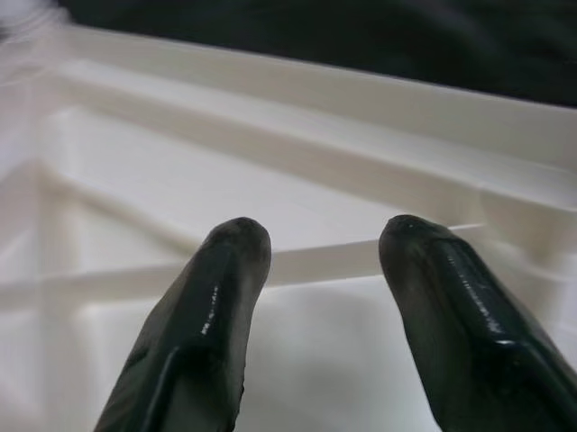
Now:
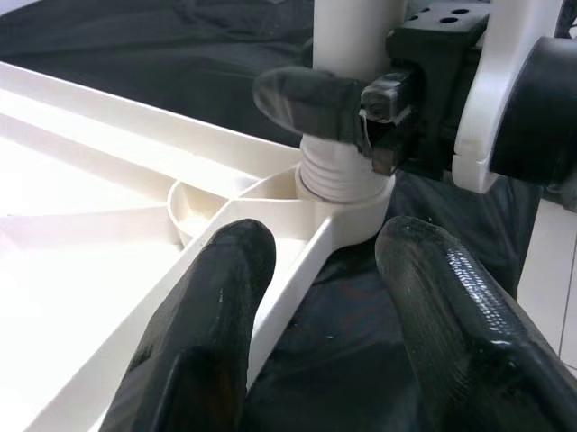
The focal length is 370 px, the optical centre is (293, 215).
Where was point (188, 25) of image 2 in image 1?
out of view
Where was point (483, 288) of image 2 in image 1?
on the gripper
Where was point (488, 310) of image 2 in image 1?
on the gripper
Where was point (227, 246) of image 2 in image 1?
on the gripper
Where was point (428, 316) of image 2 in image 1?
on the gripper
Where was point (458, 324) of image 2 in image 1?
on the gripper
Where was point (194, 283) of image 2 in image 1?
on the gripper
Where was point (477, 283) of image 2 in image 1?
on the gripper
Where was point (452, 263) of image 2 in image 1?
on the gripper
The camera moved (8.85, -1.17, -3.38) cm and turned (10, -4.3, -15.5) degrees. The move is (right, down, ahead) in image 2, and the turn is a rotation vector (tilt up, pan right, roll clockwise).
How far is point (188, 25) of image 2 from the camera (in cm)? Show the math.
Match in image 1: out of view, so can't triangulate
Depth ≈ 44.2 cm
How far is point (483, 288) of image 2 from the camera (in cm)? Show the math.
Match in image 1: it moves with the camera, so can't triangulate
Depth ≈ 6.4 cm
